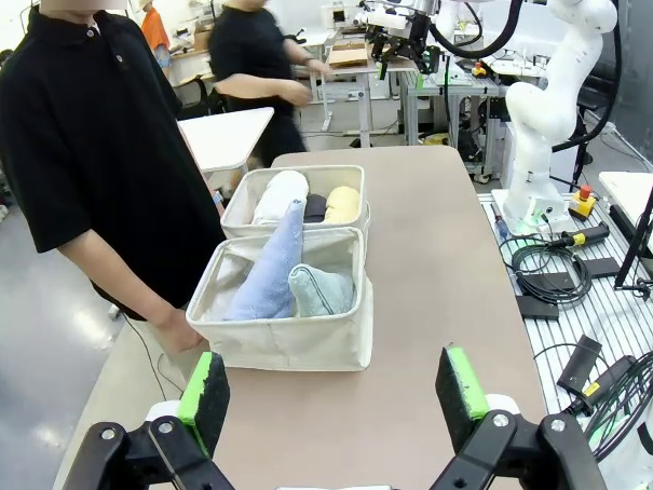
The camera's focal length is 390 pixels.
Query: From this vantage point, how far off is the surface at [425, 407]? (in inches)
Result: 21.7 inches.
Query: How much distance separates the camera from the surface at [492, 192]? (in inches)
Result: 47.5 inches.
Query: Identify whichever of the surface at [361, 45] and the surface at [472, 252] lies farther from the camera.
Result: The surface at [361, 45].
